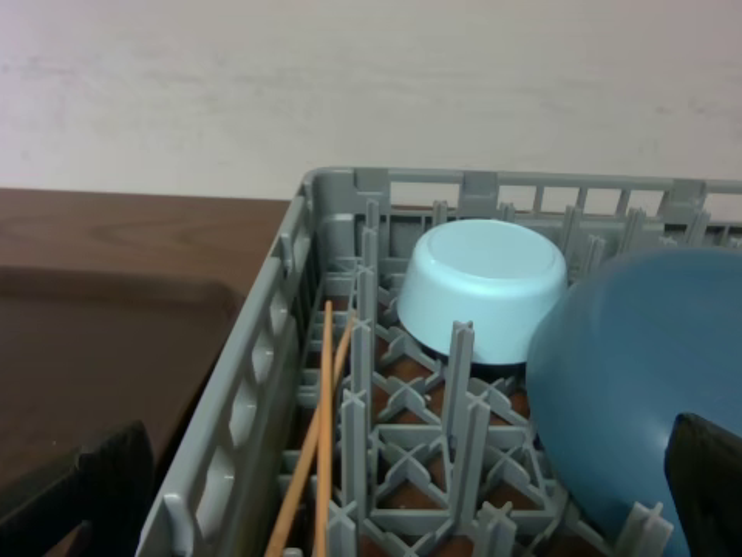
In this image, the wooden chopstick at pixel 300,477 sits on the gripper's left.
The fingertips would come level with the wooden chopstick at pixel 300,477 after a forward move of 119 mm.
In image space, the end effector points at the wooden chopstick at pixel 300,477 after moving down.
